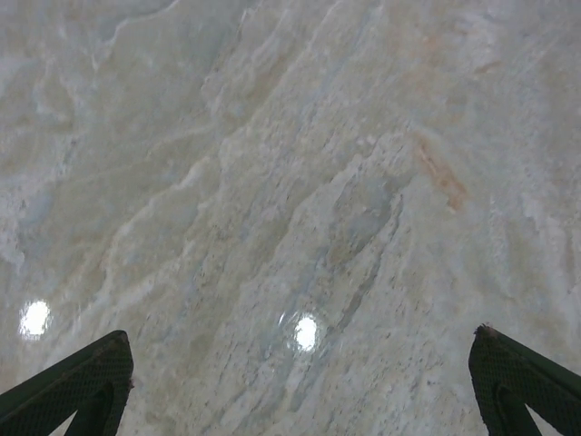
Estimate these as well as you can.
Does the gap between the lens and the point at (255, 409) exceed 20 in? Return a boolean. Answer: false
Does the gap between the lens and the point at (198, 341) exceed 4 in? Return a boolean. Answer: true
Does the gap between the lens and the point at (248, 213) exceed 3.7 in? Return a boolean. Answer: true
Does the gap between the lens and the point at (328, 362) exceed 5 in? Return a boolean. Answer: true
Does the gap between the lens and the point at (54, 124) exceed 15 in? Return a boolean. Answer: false
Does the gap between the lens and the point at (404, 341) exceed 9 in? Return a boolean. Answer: false
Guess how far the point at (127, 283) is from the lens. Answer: 6.9 in
